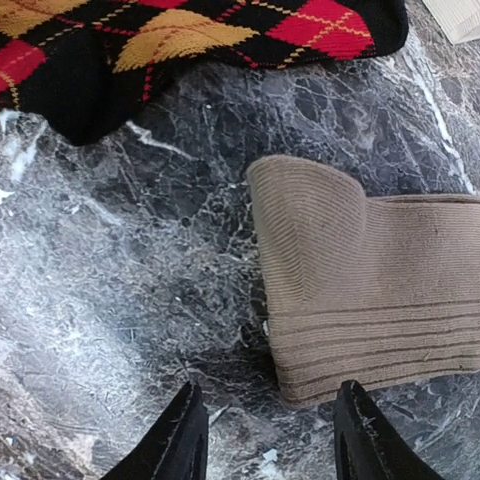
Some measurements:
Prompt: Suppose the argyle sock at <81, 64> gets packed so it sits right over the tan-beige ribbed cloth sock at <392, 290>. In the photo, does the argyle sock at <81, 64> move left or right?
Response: Right.

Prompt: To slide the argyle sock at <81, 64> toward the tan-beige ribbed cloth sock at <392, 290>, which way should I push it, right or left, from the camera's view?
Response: Right.

